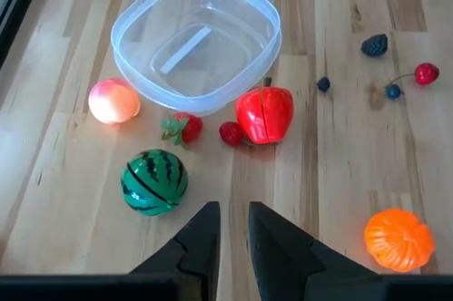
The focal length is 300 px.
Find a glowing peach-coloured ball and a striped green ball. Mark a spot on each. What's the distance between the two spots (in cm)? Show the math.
Glowing peach-coloured ball: at (113, 101), depth ≈ 30.8 cm
Striped green ball: at (154, 181), depth ≈ 25.0 cm
Difference in the image plane ≈ 9.8 cm
Depth difference = 30.8 − 25.0 = 5.8 cm
Total distance = √(difference in the image plane² + depth difference²) = √(9.8² + 5.8²) = 11.4 cm
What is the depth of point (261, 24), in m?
0.38
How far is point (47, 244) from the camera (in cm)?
29.4
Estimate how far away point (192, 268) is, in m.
0.06
